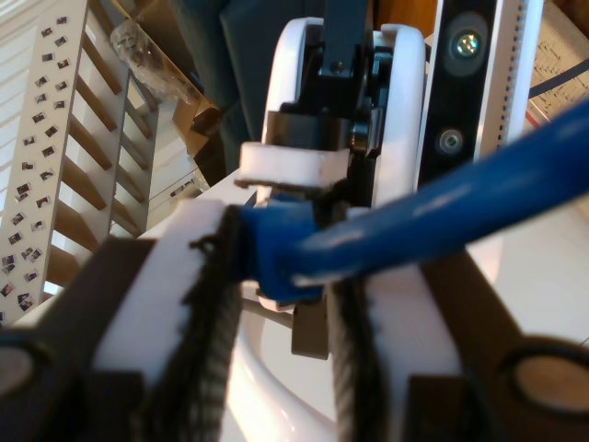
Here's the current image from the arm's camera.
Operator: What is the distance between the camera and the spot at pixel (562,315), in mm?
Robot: About 1334 mm
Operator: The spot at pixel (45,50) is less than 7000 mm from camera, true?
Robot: Yes
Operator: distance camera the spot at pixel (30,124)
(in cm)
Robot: About 271.2 cm
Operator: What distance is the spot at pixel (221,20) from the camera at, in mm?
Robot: About 1772 mm
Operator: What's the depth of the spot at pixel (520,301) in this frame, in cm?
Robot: About 135.3 cm
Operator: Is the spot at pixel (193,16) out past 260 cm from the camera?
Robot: No
